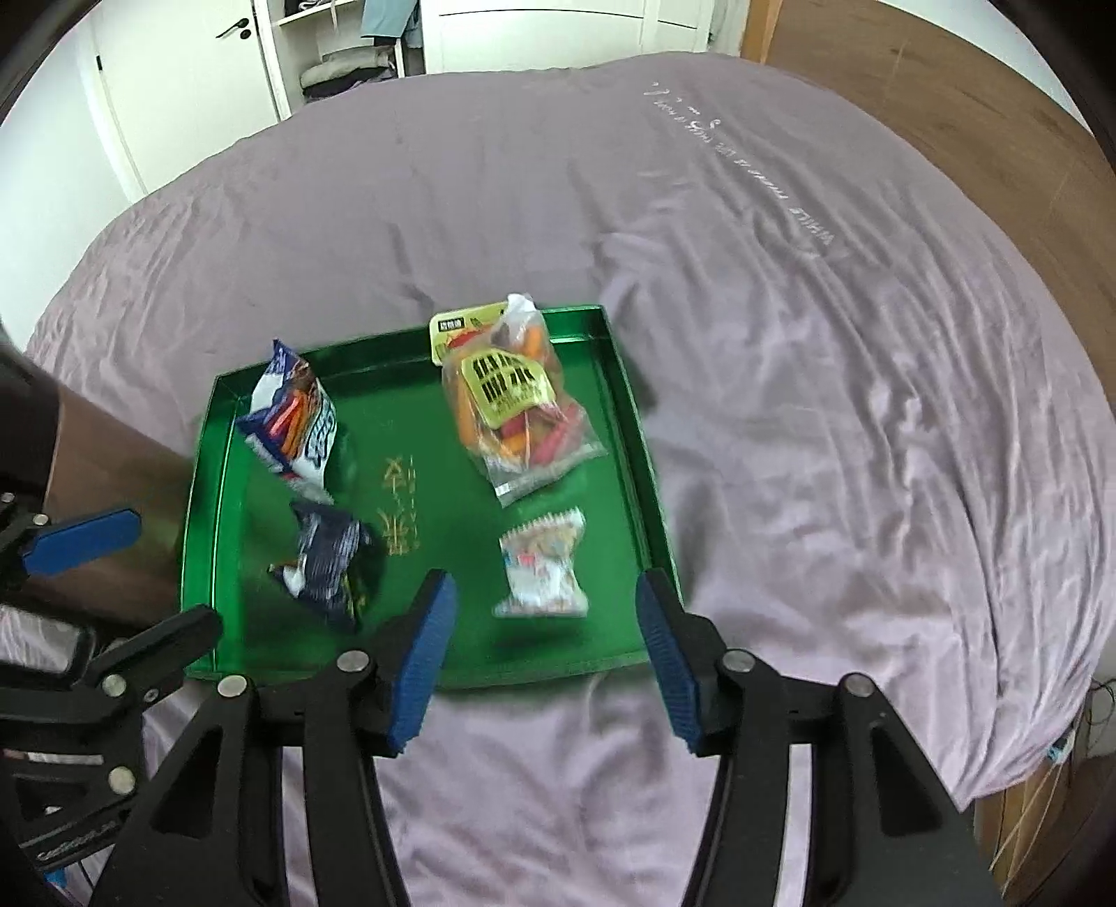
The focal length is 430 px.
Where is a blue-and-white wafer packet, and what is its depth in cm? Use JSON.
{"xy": [293, 426], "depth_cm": 21.0}
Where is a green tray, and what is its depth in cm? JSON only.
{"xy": [210, 531], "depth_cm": 22.6}
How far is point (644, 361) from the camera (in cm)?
26.6
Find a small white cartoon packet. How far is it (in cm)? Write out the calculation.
Position in the image: (545, 562)
Endpoints: (541, 516), (541, 617)
Size in the image = 617 - 516 = 101 px
True size ≈ 5.2 cm
Distance from the camera = focal length × true size / size in the image = 430 × 5.2 / 101 = 22.1 cm
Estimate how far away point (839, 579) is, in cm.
20.9
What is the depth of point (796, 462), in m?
0.241
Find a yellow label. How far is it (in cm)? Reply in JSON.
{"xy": [517, 405], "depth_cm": 19.8}
